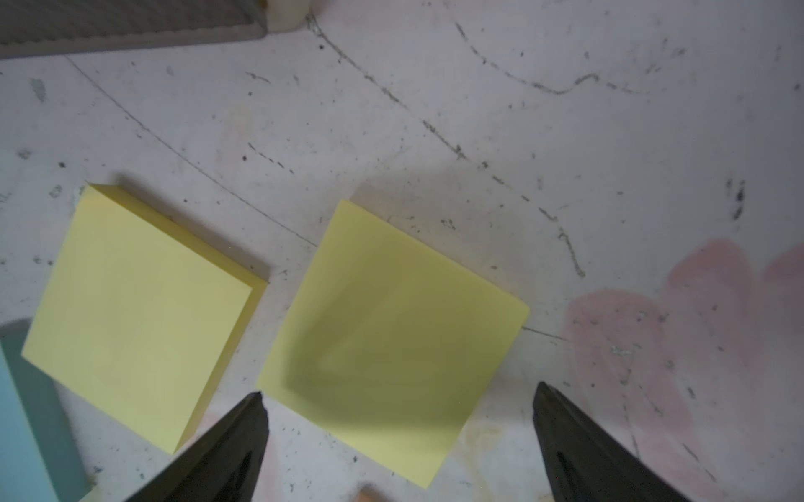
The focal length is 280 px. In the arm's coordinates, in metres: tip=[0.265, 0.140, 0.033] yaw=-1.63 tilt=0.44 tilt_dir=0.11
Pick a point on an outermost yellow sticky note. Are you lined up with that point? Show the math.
Outermost yellow sticky note: at (395, 339)
Spot straight below the gripper: (401, 389)
Error right in the image ≈ -0.003 m
Error up in the image ≈ 0.019 m
Image right, in the arm's axes = (cos(yaw), sin(yaw)) = (cos(-1.63), sin(-1.63)) = (-0.059, -0.998)
Image up, in the arm's axes = (-sin(yaw), cos(yaw)) = (0.998, -0.059)
Move = error right * image right + error up * image up = -0.003 * (-0.059, -0.998) + 0.019 * (0.998, -0.059) = (0.019, 0.002) m
Goal = tip + move = (0.265, 0.140) + (0.019, 0.002) = (0.284, 0.142) m
Length of the move = sqrt(0.019^2 + 0.002^2) = 0.019 m
Lined up (within 0.02 m)? 0.019 < 0.02, so yes
